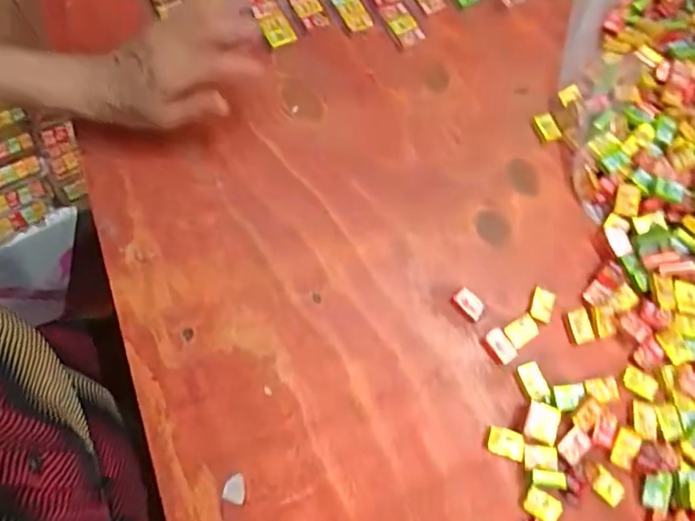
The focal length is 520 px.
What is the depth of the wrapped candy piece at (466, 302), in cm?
42.1
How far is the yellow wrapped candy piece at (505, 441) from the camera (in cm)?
38.7
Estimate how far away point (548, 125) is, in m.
0.476
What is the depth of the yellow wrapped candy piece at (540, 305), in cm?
42.0
